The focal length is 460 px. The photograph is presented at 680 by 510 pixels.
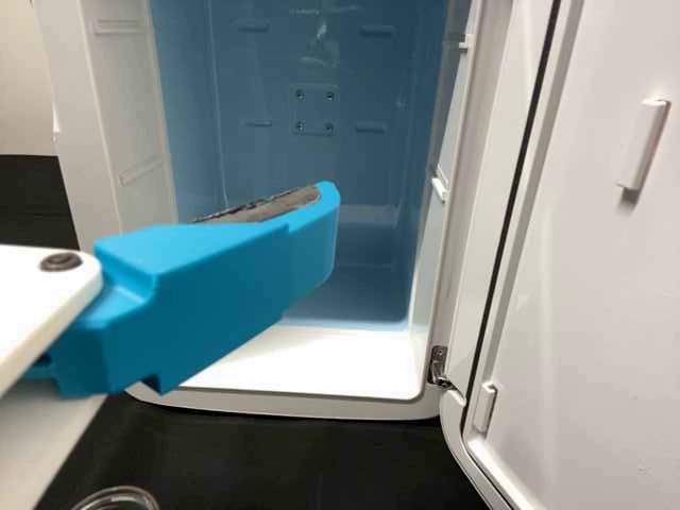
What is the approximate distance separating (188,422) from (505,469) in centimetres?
23.2

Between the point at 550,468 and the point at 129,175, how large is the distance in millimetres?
315

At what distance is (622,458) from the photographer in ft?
0.68

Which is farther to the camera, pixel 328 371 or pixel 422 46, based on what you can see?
pixel 422 46

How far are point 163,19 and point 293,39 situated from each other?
0.402ft

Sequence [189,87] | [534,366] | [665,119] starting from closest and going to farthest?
1. [665,119]
2. [534,366]
3. [189,87]

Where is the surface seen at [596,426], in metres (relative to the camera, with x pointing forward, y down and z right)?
(0.218, 0.080, 0.122)

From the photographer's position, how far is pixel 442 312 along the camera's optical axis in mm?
319

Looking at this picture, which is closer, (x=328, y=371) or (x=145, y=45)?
(x=145, y=45)

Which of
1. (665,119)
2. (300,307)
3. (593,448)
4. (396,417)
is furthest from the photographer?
(300,307)

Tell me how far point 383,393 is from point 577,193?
20.9 centimetres

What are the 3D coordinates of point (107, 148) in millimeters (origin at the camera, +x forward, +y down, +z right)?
(294, -68, -144)

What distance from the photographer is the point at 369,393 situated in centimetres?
35.5

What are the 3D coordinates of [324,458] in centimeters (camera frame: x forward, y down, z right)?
(33.7, 14.7, -0.8)

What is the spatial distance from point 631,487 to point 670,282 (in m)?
0.10

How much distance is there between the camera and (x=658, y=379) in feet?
0.61

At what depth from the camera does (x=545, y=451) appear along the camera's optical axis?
0.828 feet

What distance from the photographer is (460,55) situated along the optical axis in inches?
10.71

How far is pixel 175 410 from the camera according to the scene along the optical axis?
37.5 cm

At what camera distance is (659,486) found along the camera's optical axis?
19.2 centimetres

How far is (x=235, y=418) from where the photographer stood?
36.9 cm

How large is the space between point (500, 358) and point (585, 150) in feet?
0.42

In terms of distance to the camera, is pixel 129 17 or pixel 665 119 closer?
pixel 665 119
